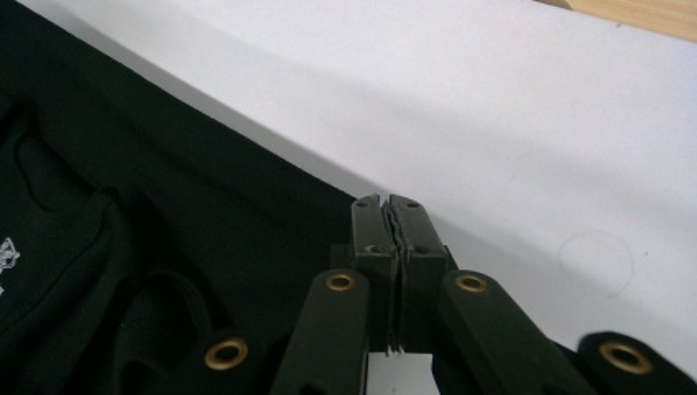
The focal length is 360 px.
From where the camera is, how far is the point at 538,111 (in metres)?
0.199

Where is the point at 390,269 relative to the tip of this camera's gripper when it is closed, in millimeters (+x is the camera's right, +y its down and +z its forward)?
(0, 9, -34)

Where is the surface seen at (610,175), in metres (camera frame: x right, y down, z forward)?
(0.131, -0.011, 0.176)

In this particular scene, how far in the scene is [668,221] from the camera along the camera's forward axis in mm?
163

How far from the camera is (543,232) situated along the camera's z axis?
0.171 meters

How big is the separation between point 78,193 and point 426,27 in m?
0.253

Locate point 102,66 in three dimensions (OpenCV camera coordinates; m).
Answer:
(-0.184, -0.098, 0.266)

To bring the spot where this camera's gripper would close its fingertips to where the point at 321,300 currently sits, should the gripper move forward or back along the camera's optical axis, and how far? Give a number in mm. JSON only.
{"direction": "back", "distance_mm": 47}

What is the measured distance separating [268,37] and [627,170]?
9.39 inches

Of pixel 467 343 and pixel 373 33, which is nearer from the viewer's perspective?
pixel 467 343

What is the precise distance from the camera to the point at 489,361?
5.1 centimetres

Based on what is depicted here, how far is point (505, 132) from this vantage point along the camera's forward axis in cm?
19.7

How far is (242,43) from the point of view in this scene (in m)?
0.263

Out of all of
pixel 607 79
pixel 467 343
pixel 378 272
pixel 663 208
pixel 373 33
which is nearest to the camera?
pixel 467 343

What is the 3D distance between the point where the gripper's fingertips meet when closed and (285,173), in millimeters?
103

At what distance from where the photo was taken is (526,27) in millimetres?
225

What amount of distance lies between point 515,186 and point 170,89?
23.8 cm

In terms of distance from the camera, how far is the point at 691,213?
16.3 cm

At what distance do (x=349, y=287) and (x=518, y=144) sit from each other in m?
0.160

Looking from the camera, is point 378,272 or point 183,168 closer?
point 378,272

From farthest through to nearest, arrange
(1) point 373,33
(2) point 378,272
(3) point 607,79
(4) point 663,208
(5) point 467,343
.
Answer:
(1) point 373,33, (3) point 607,79, (4) point 663,208, (2) point 378,272, (5) point 467,343

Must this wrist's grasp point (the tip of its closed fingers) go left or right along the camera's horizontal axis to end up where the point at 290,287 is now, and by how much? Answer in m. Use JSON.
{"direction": "left", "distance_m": 0.038}

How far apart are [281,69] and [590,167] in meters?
0.195

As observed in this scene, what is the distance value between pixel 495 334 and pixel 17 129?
346 millimetres

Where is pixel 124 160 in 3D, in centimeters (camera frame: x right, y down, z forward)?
(-14.8, -2.4, 23.5)

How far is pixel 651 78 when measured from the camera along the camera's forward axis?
7.65 inches

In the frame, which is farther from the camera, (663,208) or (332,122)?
(332,122)
